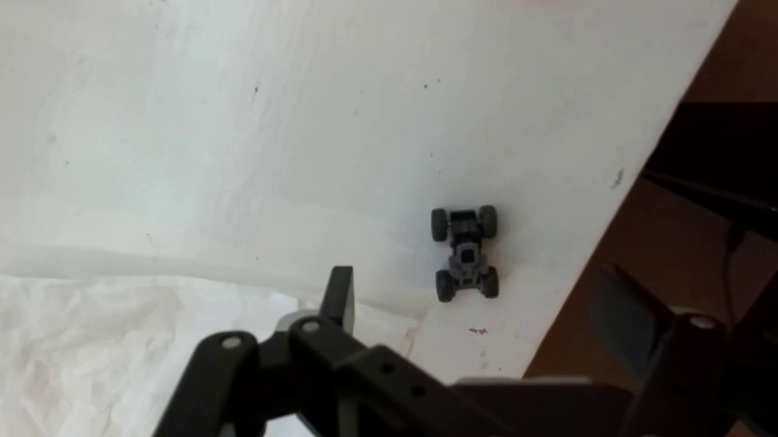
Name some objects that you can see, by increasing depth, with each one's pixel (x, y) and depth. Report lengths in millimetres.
- black toy truck: [467, 267], 169 mm
- crumpled white paper: [106, 357], 190 mm

